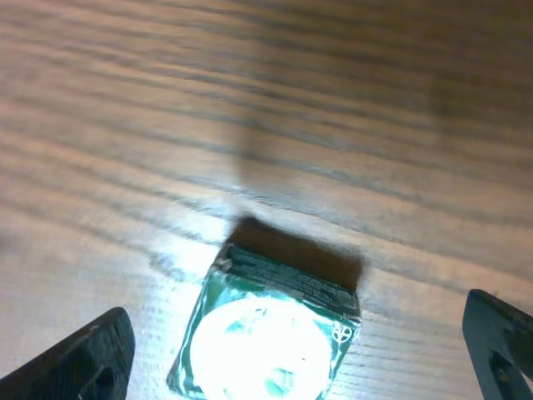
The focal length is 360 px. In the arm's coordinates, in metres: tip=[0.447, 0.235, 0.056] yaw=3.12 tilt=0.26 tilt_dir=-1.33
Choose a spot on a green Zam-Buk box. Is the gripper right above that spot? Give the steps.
Green Zam-Buk box: pixel (274, 326)
Where the gripper would land: (298, 253)
Error right in the picture ≈ -0.008 m
Error up in the picture ≈ -0.020 m
Picture right, in the arm's axes = (cos(yaw), sin(yaw)) = (cos(3.12), sin(3.12)) = (-1.000, 0.022)
Picture up, in the arm's axes = (-sin(yaw), cos(yaw)) = (-0.022, -1.000)
Move = error right × picture right + error up × picture up = -0.008 × (-1.000, 0.022) + (-0.020) × (-0.022, -1.000) = (0.008, 0.020) m
Goal = tip + move = (0.447, 0.235) + (0.008, 0.020) = (0.455, 0.255) m
Distance to move = √(0.008² + 0.020²) = 0.022 m
Lined up (within 0.02 m)? 0.022 ≥ 0.02, so no
